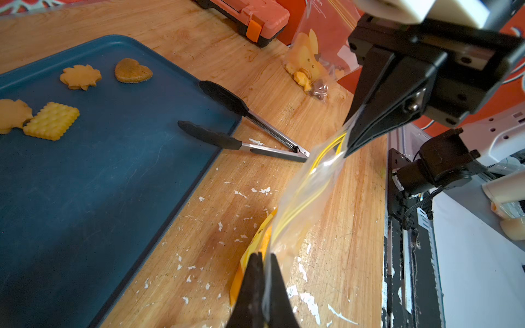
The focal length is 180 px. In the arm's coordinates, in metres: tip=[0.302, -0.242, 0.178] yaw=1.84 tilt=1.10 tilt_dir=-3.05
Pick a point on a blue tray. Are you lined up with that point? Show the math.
Blue tray: pixel (95, 190)
Where the gripper would land if lowered straight down: (221, 279)
Error right in the image ≈ -0.157 m
Error up in the image ≈ 0.080 m
Image right, in the arm's axes = (cos(yaw), sin(yaw)) = (cos(1.84), sin(1.84)) = (-0.266, 0.964)
Image up, in the arm's axes = (-sin(yaw), cos(yaw)) = (-0.964, -0.266)
Move = error right × image right + error up × image up = -0.157 × (-0.266, 0.964) + 0.080 × (-0.964, -0.266) = (-0.035, -0.173) m
Goal = tip + move = (0.302, -0.242) + (-0.035, -0.173) = (0.267, -0.415) m
Distance to move = √((-0.035)² + (-0.173)²) = 0.177 m
Lined up (within 0.02 m)? 0.177 ≥ 0.02, so no
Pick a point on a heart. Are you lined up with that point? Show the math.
Heart: pixel (132, 72)
Where the gripper would land if lowered straight down: (221, 279)
Error right in the image ≈ -0.183 m
Error up in the image ≈ 0.264 m
Image right, in the arm's axes = (cos(yaw), sin(yaw)) = (cos(1.84), sin(1.84)) = (-0.266, 0.964)
Image up, in the arm's axes = (-sin(yaw), cos(yaw)) = (-0.964, -0.266)
Move = error right × image right + error up × image up = -0.183 × (-0.266, 0.964) + 0.264 × (-0.964, -0.266) = (-0.206, -0.247) m
Goal = tip + move = (0.302, -0.242) + (-0.206, -0.247) = (0.096, -0.489) m
Distance to move = √((-0.206)² + (-0.247)²) = 0.322 m
Lined up (within 0.02 m)? 0.322 ≥ 0.02, so no
